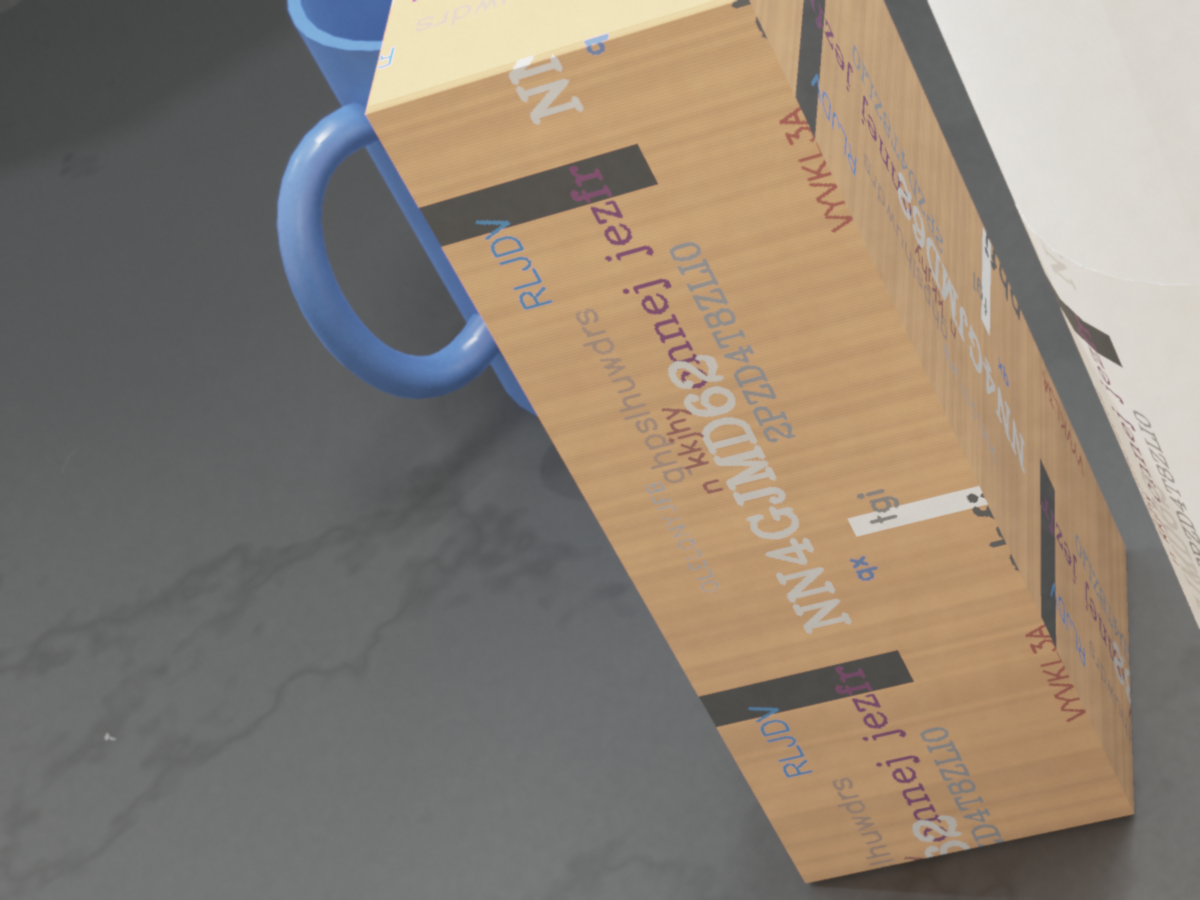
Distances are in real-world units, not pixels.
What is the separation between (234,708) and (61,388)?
165 mm

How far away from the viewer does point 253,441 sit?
2.791 ft

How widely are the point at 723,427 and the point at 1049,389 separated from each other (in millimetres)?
103

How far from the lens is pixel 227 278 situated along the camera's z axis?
913 mm

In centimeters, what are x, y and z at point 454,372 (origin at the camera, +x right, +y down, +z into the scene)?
(-3.4, -1.8, 78.4)

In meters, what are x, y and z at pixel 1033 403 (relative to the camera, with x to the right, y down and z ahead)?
(0.083, -0.009, 0.642)

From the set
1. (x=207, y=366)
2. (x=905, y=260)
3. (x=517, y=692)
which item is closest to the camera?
(x=905, y=260)

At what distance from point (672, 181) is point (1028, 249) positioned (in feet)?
0.81

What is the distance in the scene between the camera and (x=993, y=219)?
79.2 cm

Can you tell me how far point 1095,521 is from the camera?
66.9 cm

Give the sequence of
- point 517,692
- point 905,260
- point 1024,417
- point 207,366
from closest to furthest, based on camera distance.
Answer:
point 905,260 < point 1024,417 < point 517,692 < point 207,366

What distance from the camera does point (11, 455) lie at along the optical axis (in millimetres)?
893

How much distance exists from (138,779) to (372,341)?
0.372ft

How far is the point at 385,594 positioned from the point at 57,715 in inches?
3.39

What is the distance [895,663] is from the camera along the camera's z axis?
61.6 cm

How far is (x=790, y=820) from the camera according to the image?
0.65m

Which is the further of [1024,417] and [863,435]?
[1024,417]

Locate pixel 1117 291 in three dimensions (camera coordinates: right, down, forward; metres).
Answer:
(0.078, -0.024, 0.506)

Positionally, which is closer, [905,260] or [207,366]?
[905,260]

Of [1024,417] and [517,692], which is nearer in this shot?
[1024,417]

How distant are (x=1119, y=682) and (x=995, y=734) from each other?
0.04 meters

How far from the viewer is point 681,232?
0.55 meters

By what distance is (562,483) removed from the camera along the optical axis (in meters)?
0.79
